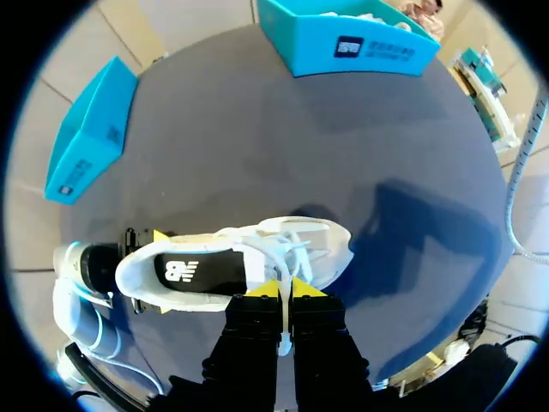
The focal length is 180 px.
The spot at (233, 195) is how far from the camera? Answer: Around 25.4cm
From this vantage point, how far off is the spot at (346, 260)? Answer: Around 18.4cm
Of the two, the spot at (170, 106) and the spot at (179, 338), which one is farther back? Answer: The spot at (170, 106)
